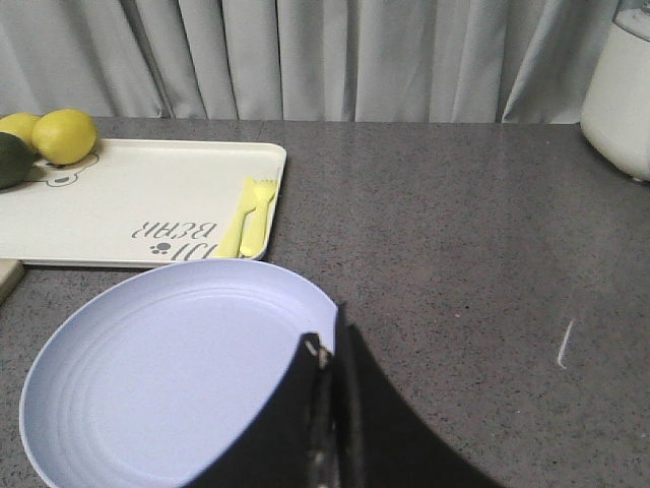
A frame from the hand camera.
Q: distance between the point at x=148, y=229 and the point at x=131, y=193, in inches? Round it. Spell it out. three inches
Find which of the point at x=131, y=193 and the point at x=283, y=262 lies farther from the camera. the point at x=131, y=193
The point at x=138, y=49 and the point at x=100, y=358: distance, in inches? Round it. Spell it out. twenty inches
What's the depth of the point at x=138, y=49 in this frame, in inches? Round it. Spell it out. twenty-eight inches
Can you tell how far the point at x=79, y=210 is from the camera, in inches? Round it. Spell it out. twenty-two inches
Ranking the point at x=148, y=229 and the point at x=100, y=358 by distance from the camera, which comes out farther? the point at x=148, y=229
